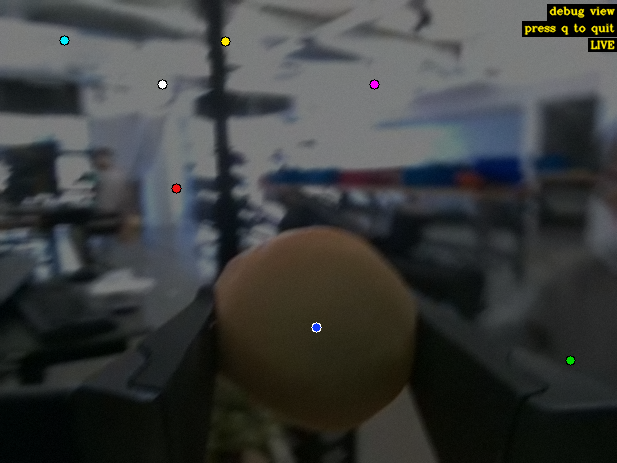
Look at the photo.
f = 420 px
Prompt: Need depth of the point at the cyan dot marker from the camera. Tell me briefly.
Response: Looks like 3.5 meters.

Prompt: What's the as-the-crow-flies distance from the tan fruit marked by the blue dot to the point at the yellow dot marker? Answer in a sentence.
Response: That's roughly 0.6 meters.

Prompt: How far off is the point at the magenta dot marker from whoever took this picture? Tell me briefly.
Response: 4.1 meters, roughly.

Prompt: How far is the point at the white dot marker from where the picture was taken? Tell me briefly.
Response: Roughly 3.9 meters.

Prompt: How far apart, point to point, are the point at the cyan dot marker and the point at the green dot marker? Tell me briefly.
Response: About 4.3 meters apart.

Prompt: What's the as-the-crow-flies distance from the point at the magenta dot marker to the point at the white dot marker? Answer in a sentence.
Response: I'd say 2.1 meters.

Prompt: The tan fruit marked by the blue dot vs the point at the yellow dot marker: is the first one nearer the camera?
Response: yes

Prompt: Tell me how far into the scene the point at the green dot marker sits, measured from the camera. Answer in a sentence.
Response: It's 0.7 meters away.

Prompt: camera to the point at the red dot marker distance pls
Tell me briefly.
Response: Around 4.1 meters.

